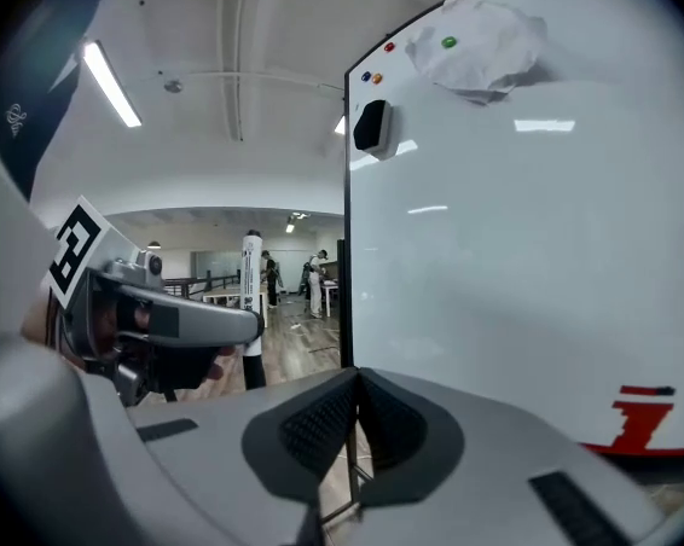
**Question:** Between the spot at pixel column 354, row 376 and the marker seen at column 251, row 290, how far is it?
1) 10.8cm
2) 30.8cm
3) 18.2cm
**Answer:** 1

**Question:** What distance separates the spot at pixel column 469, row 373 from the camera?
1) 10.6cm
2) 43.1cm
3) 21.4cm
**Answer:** 3

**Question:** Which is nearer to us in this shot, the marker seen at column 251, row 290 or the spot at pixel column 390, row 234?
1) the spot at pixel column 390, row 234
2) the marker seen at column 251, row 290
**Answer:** 2

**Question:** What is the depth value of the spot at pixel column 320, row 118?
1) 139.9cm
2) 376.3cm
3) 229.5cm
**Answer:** 3

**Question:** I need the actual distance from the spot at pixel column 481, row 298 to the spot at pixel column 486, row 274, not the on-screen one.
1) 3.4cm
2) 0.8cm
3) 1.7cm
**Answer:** 1

